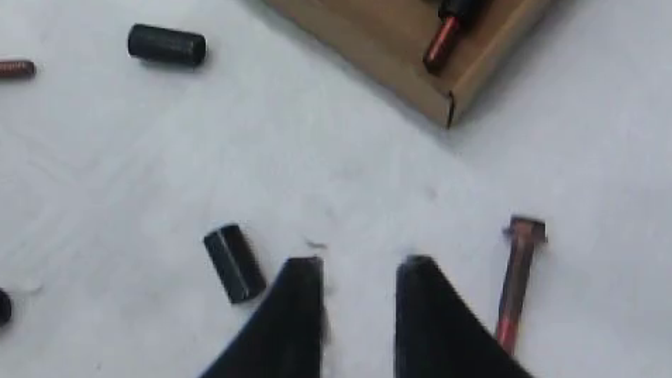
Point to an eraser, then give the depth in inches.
I don't see the eraser anywhere in the frame.
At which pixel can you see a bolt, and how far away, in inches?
(519, 279), 11.4 inches
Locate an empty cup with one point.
I can't tell, because I don't see any empty cup.
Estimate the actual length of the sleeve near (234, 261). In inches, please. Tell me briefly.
I'd put the sleeve near (234, 261) at 1.3 inches.
